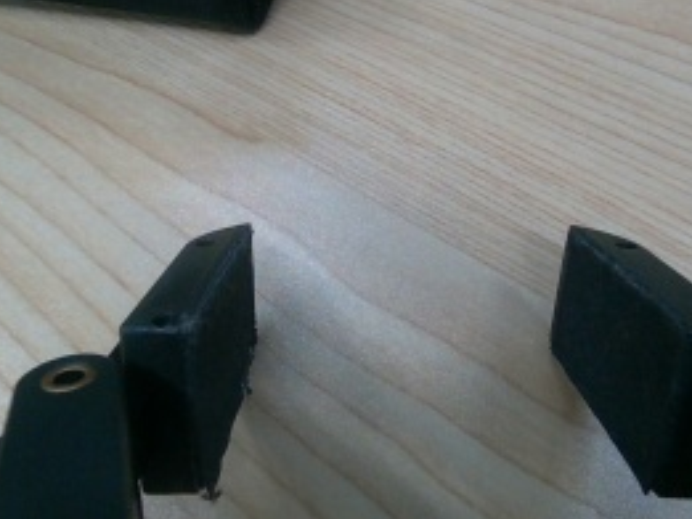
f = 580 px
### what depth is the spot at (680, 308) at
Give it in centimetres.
Around 6.3cm.

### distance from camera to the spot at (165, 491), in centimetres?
Approximately 6.8cm.

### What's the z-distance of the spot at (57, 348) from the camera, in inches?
Looks like 4.2in.

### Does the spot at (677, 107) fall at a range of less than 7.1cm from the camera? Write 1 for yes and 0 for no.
0

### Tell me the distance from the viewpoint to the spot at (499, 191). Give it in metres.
I'd estimate 0.122m.

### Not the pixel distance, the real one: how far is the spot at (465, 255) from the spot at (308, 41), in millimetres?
Around 71mm.

